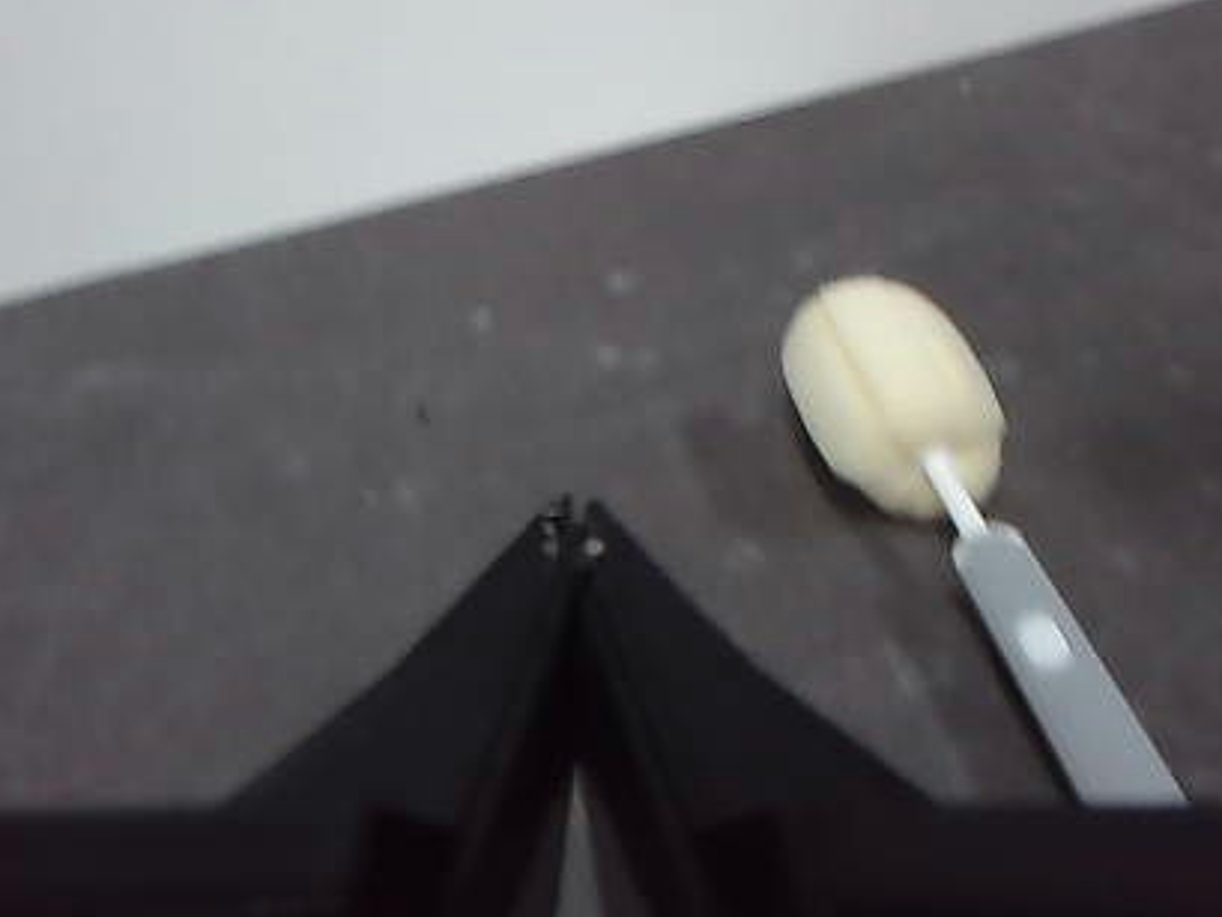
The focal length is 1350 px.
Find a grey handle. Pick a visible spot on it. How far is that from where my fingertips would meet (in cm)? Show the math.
Where the fingertips would meet: at (570, 550), depth ≈ 13.3 cm
Grey handle: at (1103, 751), depth ≈ 27.6 cm
Ahead = object depth − fingertip depth = 27.6 − 13.3 = 14.3 cm
Right of the fingertips ≈ 10.8 cm
Down from the fingertips ≈ 6.9 cm
Total distance = √(ahead² + right² + down²) = √(14.3² + 10.8² + 6.9²) = 19.2 cm
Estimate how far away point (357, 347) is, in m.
0.594
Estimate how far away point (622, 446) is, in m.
0.465
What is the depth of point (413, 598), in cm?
41.1
